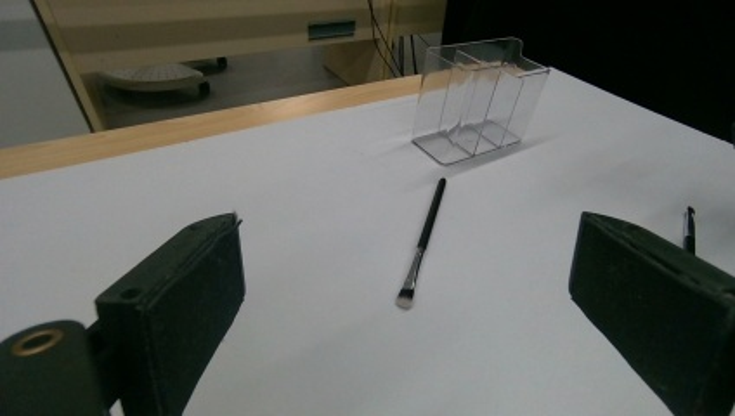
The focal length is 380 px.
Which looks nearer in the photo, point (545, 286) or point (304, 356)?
point (304, 356)

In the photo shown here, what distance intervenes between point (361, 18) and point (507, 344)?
1.599m

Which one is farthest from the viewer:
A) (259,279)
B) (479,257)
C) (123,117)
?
(123,117)

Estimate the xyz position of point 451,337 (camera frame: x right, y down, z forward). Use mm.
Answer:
(53, 82, 238)

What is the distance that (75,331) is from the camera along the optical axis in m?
0.057

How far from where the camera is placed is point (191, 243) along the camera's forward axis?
2.95 inches

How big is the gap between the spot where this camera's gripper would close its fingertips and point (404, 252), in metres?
0.182

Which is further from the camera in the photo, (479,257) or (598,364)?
(479,257)

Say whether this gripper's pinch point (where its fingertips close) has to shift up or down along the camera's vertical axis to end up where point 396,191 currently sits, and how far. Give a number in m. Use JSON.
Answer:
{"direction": "up", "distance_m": 0.022}

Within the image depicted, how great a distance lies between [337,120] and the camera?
0.445 meters

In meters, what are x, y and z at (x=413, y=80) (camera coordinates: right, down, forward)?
(0.073, -0.206, 0.608)

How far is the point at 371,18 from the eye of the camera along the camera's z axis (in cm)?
159.2

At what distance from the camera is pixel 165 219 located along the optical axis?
0.978 feet

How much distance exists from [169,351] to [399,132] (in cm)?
39.3

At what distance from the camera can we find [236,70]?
204.3 centimetres

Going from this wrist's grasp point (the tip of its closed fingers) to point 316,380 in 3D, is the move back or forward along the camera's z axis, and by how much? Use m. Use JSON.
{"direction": "forward", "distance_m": 0.097}

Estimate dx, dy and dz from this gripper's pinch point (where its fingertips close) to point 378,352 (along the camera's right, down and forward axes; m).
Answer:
(-0.003, 0.080, 0.113)

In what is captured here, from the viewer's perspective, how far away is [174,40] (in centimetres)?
124.8

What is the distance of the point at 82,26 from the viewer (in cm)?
109.2

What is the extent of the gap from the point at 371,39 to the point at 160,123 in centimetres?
139.8

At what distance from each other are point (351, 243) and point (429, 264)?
6.2cm

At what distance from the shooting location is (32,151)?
380 millimetres

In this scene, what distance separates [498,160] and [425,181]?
0.316 ft

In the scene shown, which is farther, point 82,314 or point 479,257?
point 479,257

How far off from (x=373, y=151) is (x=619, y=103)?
0.414 metres

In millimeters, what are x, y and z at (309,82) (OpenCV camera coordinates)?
(-313, -669, 2006)

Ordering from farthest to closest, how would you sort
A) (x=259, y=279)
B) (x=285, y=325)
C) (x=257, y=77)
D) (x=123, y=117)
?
(x=257, y=77), (x=123, y=117), (x=259, y=279), (x=285, y=325)
